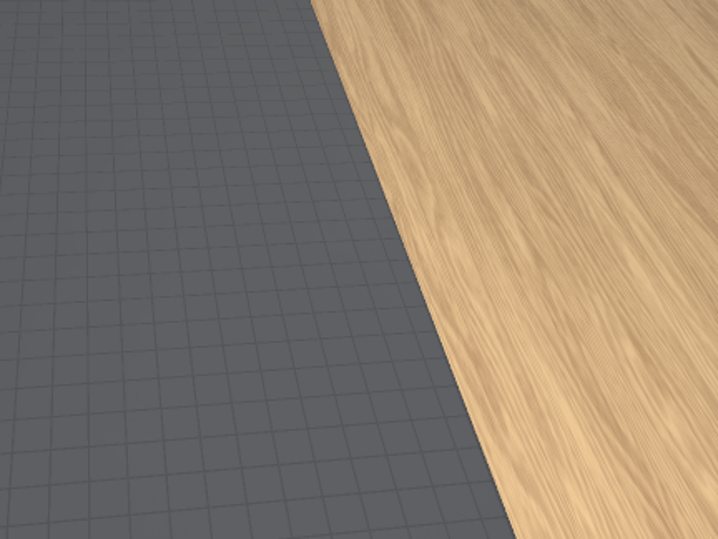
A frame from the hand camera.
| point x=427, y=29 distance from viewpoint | 199.8cm |
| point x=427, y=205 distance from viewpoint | 154.3cm |
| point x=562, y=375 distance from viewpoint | 132.2cm |
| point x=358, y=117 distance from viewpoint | 169.8cm |
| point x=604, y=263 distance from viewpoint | 152.3cm |
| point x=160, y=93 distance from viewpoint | 29.9cm |
